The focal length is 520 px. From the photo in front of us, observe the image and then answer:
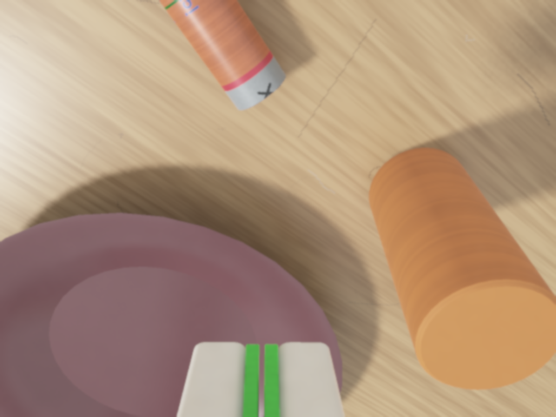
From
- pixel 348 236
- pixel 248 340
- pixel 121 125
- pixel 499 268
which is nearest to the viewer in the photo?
pixel 499 268

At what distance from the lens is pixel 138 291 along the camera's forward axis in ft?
0.682

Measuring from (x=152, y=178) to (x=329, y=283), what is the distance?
0.268ft

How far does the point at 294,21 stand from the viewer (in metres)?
0.160

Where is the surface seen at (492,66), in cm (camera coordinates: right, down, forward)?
(6.9, -4.6, 16.7)

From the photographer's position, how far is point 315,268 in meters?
0.207

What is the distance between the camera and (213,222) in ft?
0.645

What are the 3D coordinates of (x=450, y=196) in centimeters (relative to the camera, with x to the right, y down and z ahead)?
(5.0, -0.3, 14.9)

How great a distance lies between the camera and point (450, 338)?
123 millimetres

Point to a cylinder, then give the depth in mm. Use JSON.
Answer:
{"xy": [460, 274], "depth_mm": 121}

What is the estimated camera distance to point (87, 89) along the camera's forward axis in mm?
171

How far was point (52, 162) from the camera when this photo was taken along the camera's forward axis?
0.603 ft

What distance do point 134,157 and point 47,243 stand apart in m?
0.042

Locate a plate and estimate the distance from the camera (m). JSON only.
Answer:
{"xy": [135, 313], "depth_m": 0.214}

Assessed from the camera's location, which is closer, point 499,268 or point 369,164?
point 499,268

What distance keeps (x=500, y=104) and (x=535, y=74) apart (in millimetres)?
14

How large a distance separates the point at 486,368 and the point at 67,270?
0.491 ft

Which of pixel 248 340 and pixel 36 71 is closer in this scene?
pixel 36 71

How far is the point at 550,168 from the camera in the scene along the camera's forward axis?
185mm
